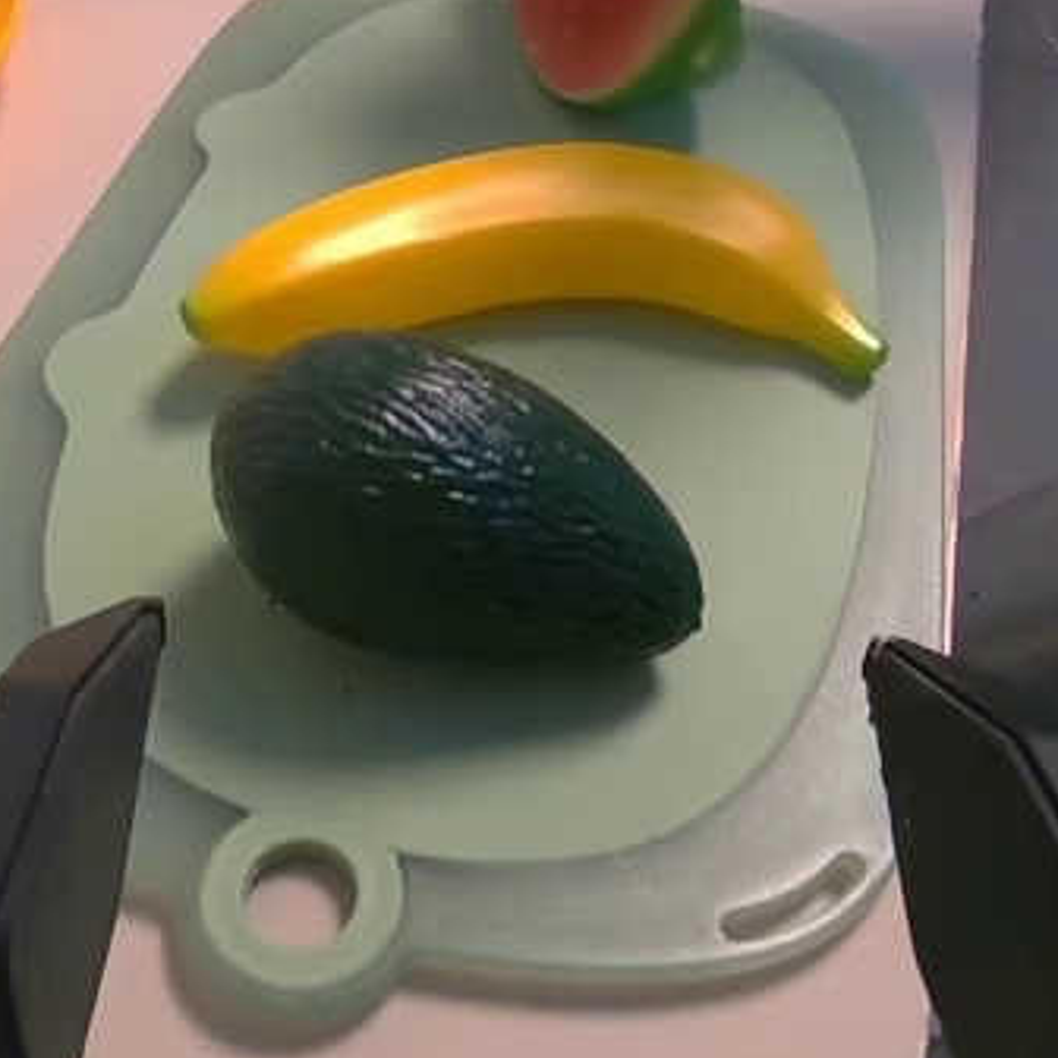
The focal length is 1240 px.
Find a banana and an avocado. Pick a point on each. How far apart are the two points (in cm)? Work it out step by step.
Banana: at (562, 221), depth ≈ 28.6 cm
Avocado: at (417, 499), depth ≈ 20.5 cm
Offset in the image plane ≈ 7.8 cm
Depth offset = 28.6 − 20.5 = 8.1 cm
Straight-line distance = √(offset in the image plane² + depth offset²) = √(7.8² + 8.1²) = 11.2 cm
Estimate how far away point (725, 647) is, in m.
0.24
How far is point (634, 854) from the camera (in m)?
0.22
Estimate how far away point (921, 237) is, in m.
0.33
